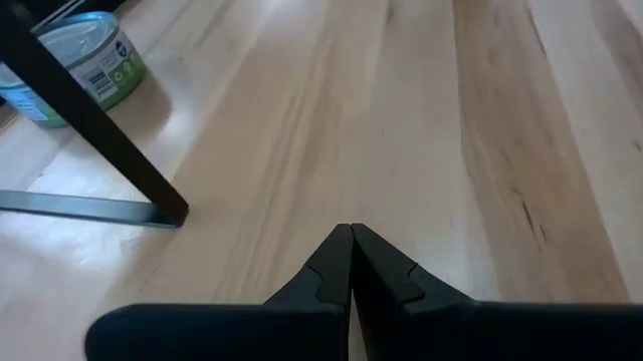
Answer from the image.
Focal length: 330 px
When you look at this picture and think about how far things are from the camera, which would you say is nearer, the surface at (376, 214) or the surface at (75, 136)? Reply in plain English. The surface at (376, 214) sits closer.
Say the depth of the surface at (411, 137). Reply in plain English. 151 mm from the camera.
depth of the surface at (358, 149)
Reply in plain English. 151 mm or so.
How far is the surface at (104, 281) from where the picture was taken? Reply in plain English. It's roughly 131 mm from the lens.
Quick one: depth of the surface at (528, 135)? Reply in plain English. That's 140 mm.
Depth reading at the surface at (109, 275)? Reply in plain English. About 132 mm.
